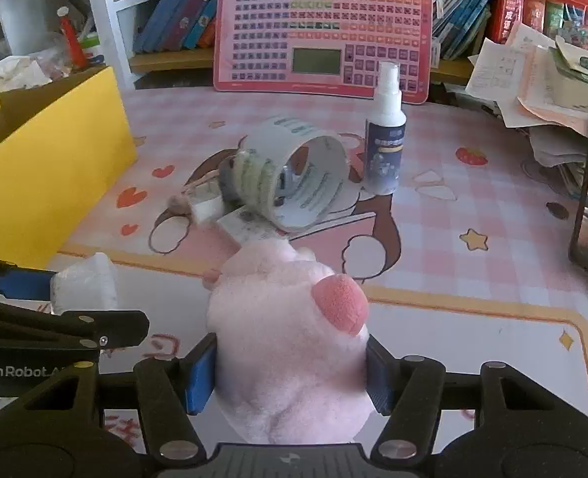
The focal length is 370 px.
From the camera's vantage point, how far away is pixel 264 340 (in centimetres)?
11.3

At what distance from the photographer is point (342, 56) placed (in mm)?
469

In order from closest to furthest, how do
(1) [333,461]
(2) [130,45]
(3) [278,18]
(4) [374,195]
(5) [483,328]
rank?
(1) [333,461] → (5) [483,328] → (4) [374,195] → (3) [278,18] → (2) [130,45]

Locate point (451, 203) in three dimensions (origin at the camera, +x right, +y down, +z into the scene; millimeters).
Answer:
(141, -33, 315)

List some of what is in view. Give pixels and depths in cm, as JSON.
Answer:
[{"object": "white block", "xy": [85, 282], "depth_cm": 18.3}, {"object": "pink plush", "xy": [287, 345], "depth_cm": 10.9}]

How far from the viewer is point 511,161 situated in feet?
1.200

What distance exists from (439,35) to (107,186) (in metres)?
0.509

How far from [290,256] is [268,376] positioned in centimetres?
5.1

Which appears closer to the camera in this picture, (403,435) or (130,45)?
(403,435)

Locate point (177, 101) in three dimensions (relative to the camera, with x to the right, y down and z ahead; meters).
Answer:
(-0.173, -0.207, 0.517)

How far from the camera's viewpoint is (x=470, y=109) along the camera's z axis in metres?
0.462

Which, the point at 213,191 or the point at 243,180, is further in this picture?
the point at 213,191

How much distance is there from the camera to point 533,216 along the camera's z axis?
29.9cm

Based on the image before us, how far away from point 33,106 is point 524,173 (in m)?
0.587

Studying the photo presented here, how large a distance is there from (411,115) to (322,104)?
0.385 feet

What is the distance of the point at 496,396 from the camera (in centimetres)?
7.0

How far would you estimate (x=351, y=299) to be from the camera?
11.1 cm

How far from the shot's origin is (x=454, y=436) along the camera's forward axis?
0.171 metres
